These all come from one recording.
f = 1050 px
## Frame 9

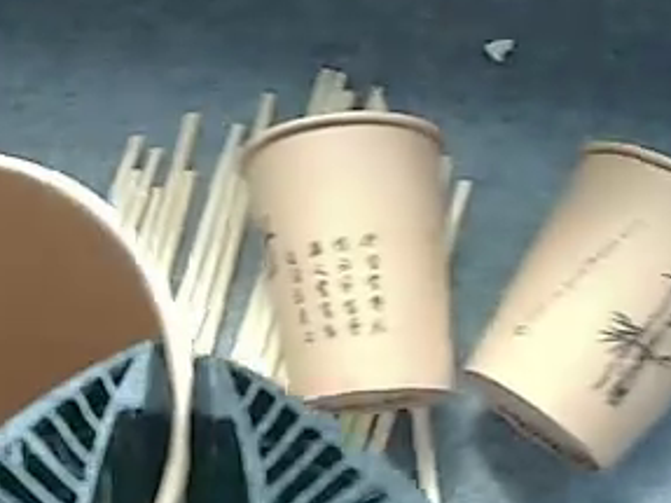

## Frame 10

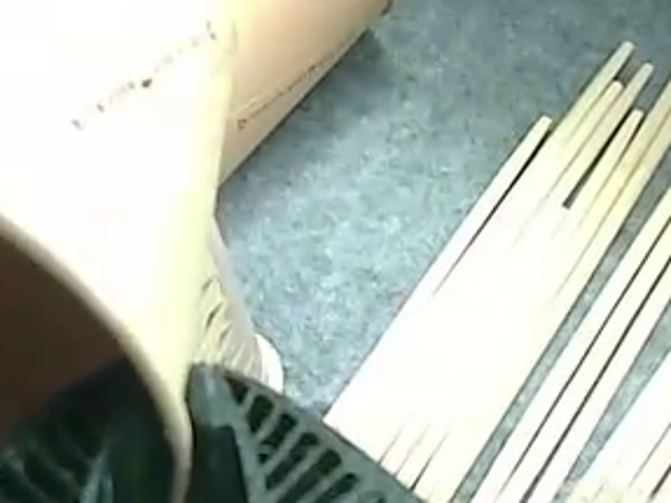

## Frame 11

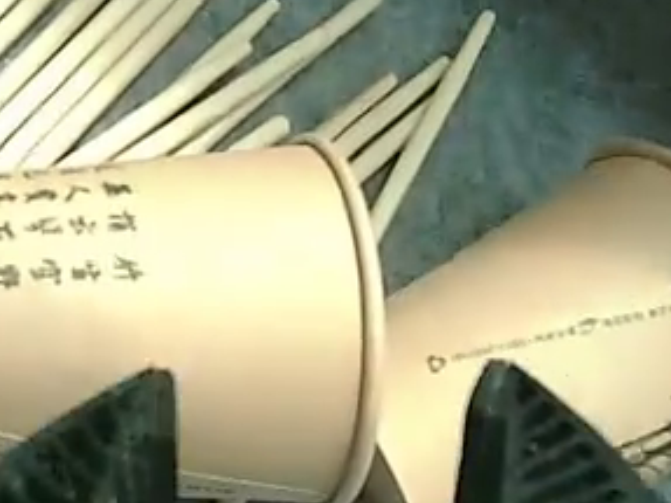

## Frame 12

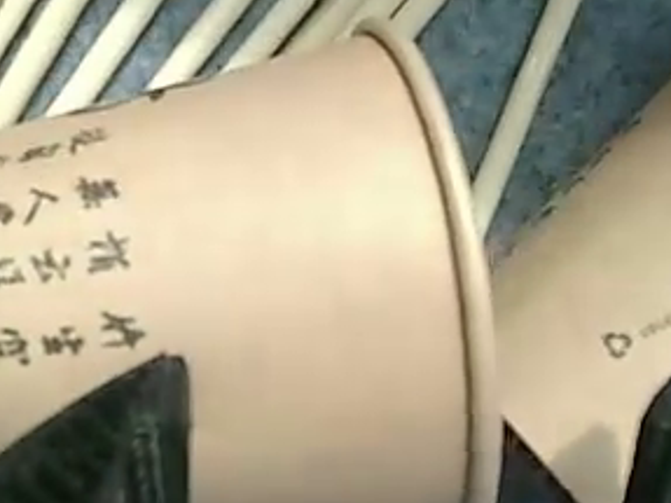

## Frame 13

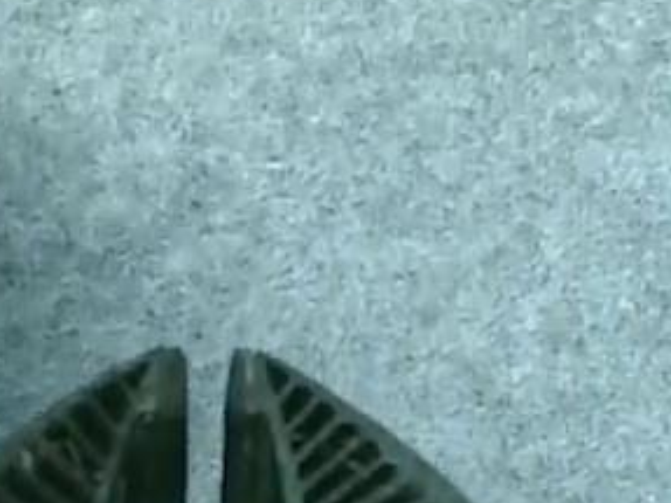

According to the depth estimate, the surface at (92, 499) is 0.10 meters from the camera.
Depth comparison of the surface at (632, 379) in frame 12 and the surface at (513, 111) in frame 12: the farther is the surface at (513, 111) in frame 12.
